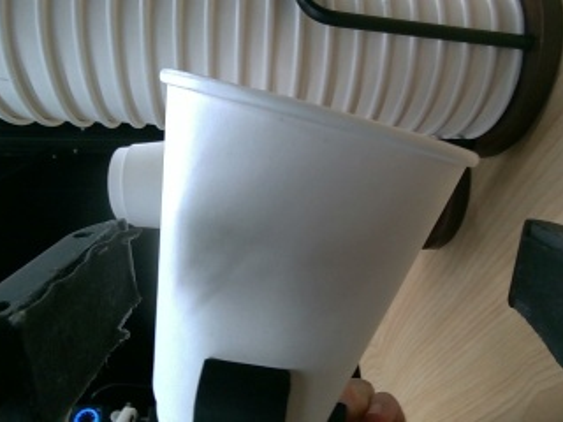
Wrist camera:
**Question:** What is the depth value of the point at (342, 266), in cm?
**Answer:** 9.2 cm

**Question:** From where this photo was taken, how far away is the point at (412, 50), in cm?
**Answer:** 18.0 cm

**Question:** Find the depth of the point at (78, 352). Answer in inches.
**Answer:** 2.5 in

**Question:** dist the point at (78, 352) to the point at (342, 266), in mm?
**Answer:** 57 mm

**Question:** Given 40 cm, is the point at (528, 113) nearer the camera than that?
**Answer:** yes

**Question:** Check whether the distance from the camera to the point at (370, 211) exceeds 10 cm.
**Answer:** no

